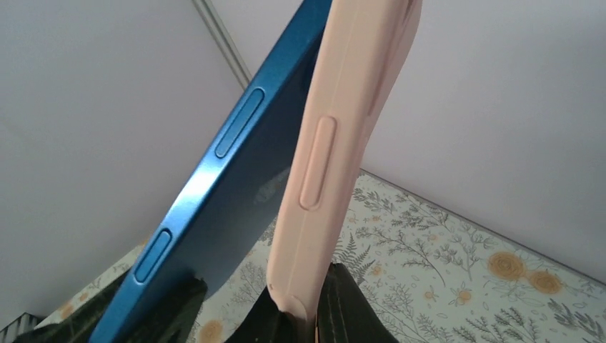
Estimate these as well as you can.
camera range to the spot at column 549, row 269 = 0.363 m
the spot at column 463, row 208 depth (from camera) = 0.450 m
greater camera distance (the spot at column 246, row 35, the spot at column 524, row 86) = The spot at column 246, row 35
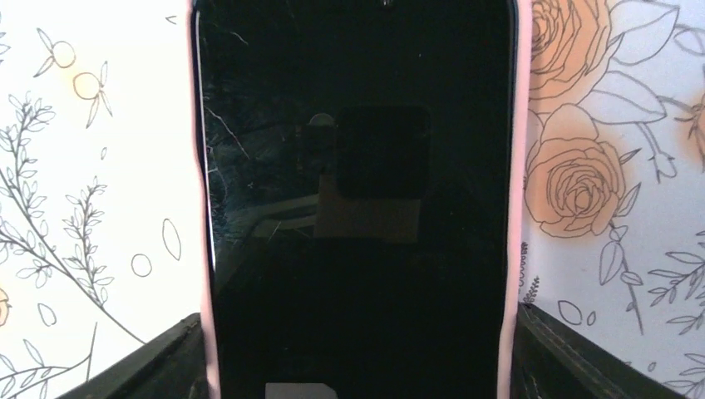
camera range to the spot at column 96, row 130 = 0.090 m
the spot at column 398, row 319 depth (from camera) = 0.091 m
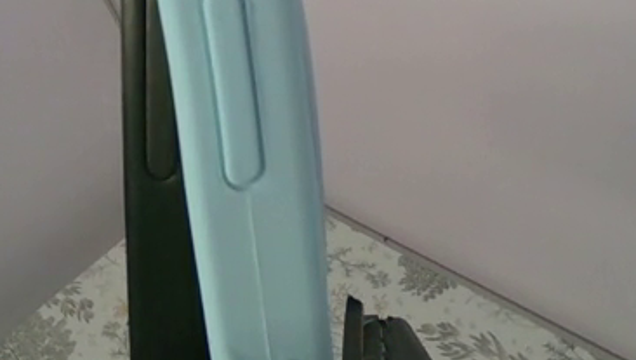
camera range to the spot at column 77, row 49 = 0.723 m
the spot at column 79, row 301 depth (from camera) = 0.723 m
